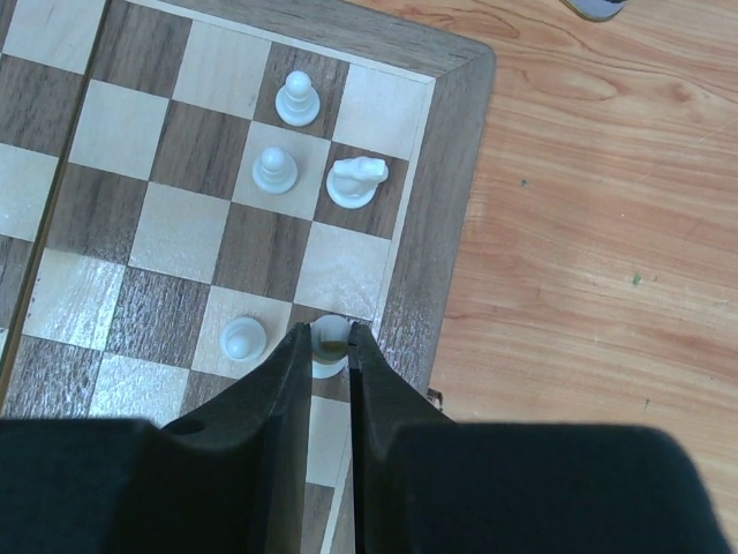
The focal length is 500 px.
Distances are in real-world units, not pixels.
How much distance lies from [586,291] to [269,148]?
0.148 m

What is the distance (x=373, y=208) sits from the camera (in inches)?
7.23

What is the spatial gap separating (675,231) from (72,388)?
255 millimetres

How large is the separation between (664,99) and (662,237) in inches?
2.48

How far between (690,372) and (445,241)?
0.133m

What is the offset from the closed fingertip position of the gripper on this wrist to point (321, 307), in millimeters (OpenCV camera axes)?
(-6, -8, 31)

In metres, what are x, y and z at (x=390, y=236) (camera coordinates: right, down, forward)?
(0.008, -0.015, 0.184)

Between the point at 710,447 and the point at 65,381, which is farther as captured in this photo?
the point at 710,447

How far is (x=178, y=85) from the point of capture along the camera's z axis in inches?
6.87

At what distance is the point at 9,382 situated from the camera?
0.536 feet

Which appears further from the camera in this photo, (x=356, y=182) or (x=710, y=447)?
(x=710, y=447)

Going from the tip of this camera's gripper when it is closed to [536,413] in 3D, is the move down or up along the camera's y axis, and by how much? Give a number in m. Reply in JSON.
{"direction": "down", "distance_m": 0.040}

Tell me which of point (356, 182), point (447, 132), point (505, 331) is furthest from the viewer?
point (505, 331)

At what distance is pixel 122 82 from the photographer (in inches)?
6.76

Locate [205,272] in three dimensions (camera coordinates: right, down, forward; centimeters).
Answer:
(-5.8, -0.1, 17.4)

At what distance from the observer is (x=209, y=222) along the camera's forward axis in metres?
0.175

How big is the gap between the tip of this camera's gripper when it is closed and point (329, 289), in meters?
0.035

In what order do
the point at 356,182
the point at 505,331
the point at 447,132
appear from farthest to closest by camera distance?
the point at 505,331
the point at 447,132
the point at 356,182

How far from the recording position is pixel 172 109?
0.174 meters

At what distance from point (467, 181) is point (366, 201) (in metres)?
0.041

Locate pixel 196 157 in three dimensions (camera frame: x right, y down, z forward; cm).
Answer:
(-6.2, -4.3, 17.5)

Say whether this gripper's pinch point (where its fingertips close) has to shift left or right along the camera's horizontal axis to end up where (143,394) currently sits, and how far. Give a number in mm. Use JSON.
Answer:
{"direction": "left", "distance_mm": 67}

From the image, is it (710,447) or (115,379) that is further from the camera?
(710,447)

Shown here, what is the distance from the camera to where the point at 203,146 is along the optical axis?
175mm

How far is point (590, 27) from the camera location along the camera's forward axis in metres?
0.226

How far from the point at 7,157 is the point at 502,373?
205mm

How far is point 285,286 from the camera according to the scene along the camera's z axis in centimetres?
17.8
